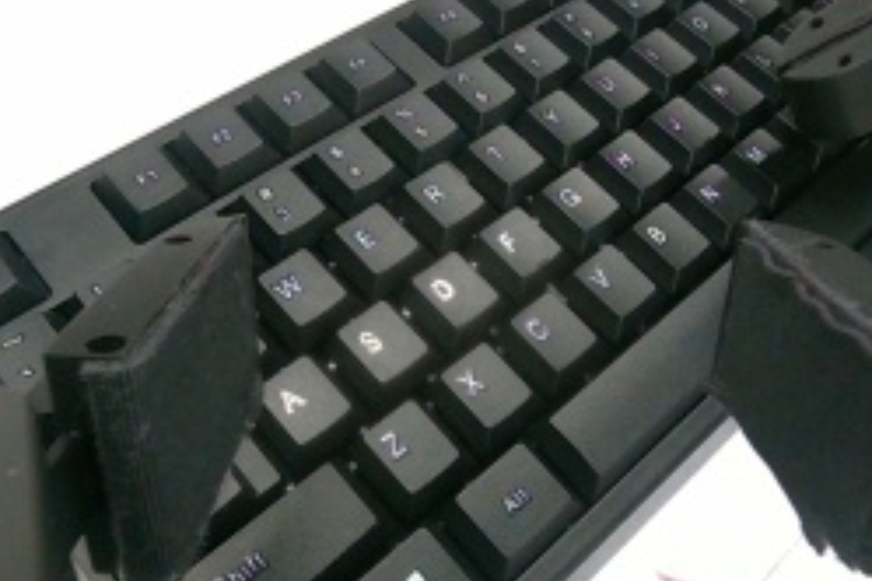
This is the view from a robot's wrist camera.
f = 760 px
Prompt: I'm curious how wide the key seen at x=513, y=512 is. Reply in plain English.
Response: 1.9 centimeters wide.

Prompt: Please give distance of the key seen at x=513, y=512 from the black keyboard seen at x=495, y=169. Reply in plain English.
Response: About 7.6 centimeters apart.

